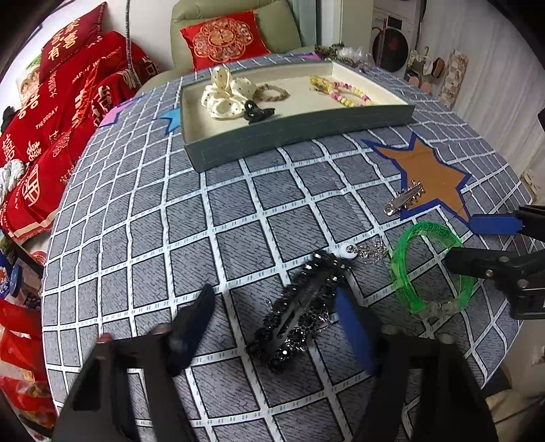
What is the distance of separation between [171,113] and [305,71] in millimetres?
251

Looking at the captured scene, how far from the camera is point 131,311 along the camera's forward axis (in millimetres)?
122

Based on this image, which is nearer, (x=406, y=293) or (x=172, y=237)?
(x=406, y=293)

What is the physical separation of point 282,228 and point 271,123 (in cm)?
9.7

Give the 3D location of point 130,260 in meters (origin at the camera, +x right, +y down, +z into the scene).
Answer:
(-0.120, 0.023, 0.143)

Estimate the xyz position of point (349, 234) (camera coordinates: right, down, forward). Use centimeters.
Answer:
(5.4, 0.1, 14.6)

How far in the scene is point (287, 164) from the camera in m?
0.18

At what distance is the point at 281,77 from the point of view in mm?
303

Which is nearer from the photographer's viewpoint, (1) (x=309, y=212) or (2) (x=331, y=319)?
(2) (x=331, y=319)

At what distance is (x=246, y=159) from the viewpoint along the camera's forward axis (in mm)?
190

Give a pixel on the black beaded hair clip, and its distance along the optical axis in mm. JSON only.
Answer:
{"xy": [300, 314], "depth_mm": 114}

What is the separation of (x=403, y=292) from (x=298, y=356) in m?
0.08

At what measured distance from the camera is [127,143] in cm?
24.2

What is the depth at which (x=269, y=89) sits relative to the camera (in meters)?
0.27

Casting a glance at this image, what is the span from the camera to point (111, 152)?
0.778ft

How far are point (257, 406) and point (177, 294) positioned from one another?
90mm

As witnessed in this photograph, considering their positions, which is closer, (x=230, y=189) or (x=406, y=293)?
(x=406, y=293)

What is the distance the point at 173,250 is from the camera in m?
0.15
